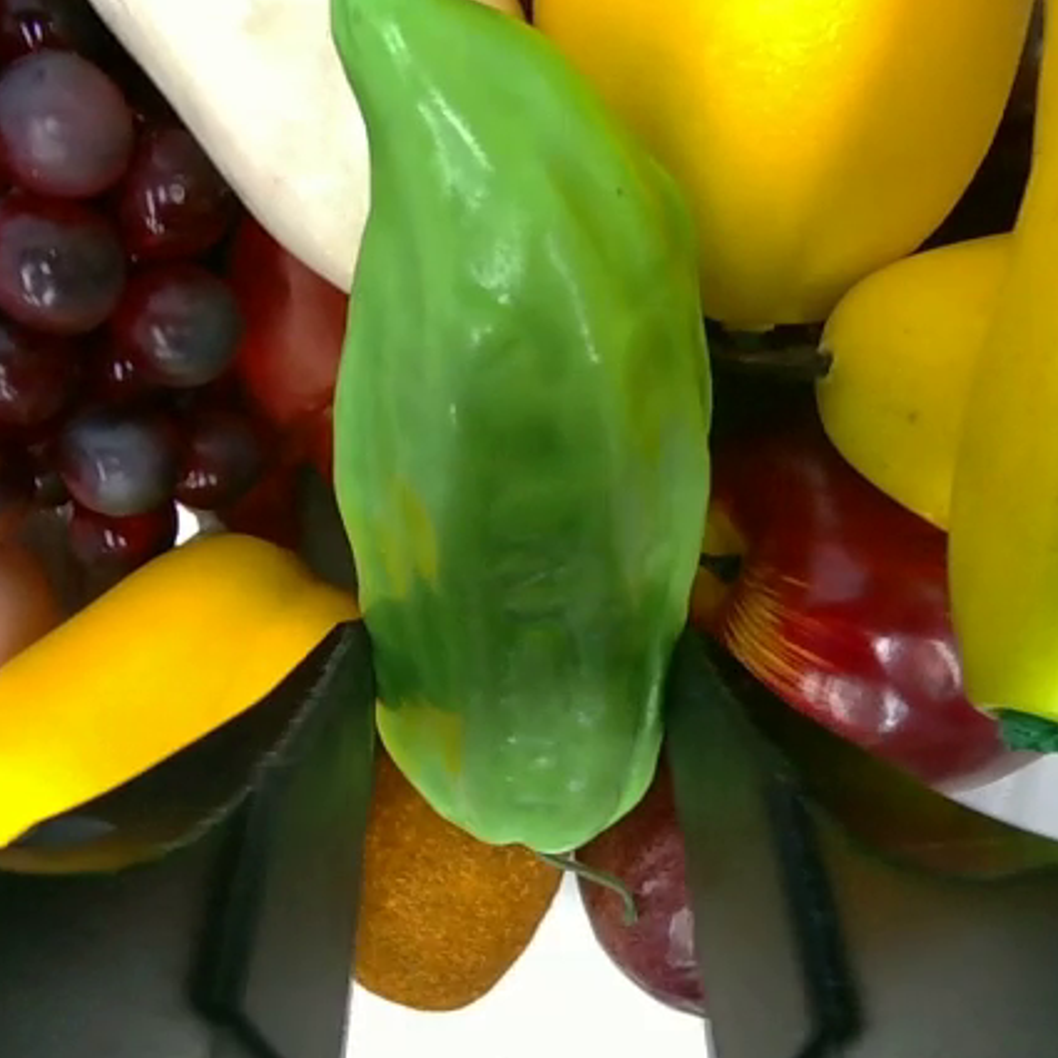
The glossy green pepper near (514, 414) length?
10.5cm
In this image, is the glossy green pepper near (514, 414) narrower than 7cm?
Yes
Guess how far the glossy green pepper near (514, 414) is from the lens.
10.7cm
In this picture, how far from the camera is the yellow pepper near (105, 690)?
16.4cm
